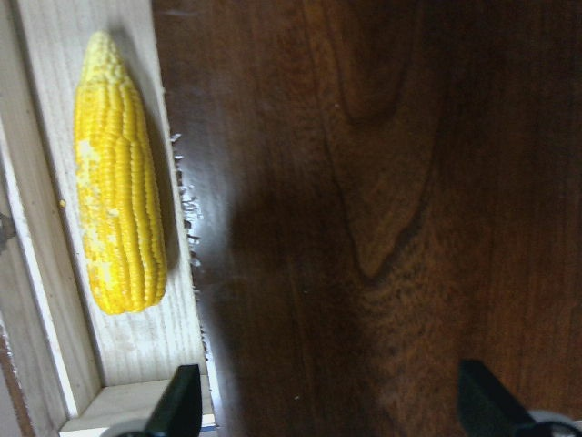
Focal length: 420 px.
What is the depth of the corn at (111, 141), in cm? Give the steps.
Physical span ≈ 18.0 cm
Endpoints: (99, 32), (131, 310)
Span in pixels = √((131 - 99)² + (310 - 32)²) = 280 px
Depth = focal length · physical span / span in pixels = 420 · 18.0 / 280 = 27.0 cm
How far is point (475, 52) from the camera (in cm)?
21.6
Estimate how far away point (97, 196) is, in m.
0.262
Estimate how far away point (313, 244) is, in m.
0.232
